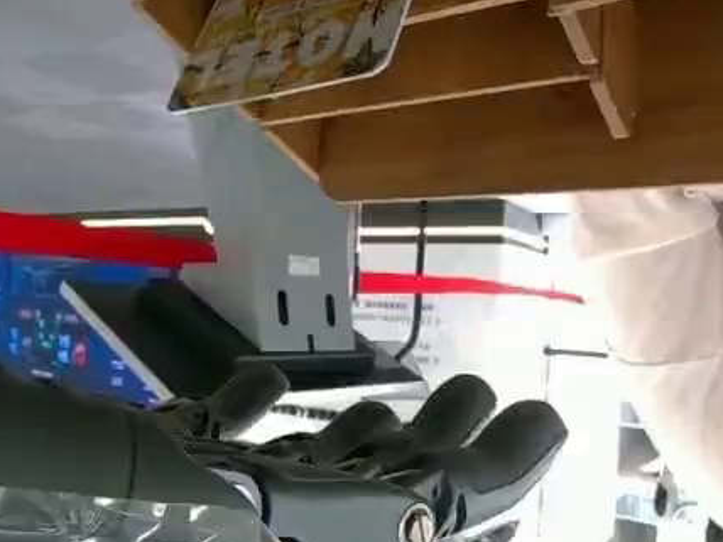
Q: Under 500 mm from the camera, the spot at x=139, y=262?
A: No
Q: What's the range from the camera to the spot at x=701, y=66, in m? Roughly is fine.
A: 0.17 m.
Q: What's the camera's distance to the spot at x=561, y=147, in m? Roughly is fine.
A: Close to 0.19 m.
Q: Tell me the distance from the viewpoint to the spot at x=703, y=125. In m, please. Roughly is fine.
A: Maybe 0.17 m.
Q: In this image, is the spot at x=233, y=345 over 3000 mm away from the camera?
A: No
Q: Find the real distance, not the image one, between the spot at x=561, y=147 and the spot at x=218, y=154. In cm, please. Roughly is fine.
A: About 99 cm, straight-line.
